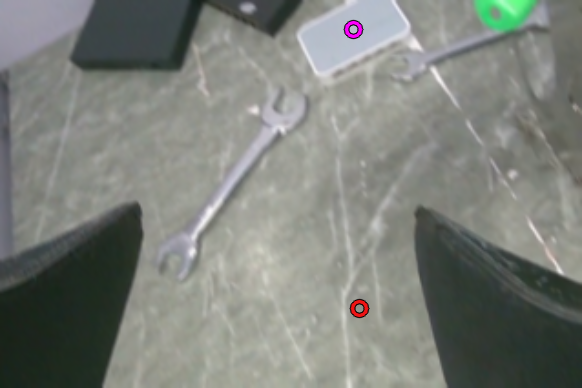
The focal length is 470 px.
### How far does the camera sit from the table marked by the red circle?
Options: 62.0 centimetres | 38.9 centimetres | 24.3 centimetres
38.9 centimetres

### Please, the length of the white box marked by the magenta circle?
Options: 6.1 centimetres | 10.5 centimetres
10.5 centimetres

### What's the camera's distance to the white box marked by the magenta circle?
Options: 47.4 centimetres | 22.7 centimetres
47.4 centimetres

